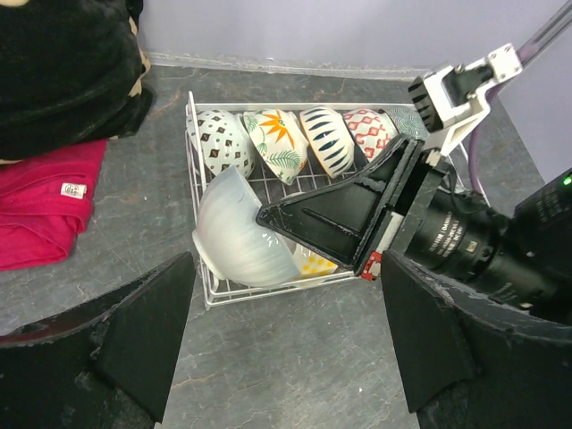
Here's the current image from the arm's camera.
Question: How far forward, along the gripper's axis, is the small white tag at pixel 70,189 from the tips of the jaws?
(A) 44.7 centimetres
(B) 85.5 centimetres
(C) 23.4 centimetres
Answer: (C) 23.4 centimetres

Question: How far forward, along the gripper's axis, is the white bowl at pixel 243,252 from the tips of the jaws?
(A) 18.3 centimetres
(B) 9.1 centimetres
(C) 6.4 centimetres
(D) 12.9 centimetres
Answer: (C) 6.4 centimetres

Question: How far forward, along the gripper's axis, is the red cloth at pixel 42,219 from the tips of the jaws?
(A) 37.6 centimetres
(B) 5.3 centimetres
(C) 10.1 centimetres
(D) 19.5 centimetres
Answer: (D) 19.5 centimetres

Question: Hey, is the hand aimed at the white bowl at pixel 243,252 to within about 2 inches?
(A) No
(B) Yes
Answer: (A) No

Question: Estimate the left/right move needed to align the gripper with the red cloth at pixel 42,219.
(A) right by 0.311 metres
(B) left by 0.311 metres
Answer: (B) left by 0.311 metres

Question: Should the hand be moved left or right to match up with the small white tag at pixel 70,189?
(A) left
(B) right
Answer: (A) left

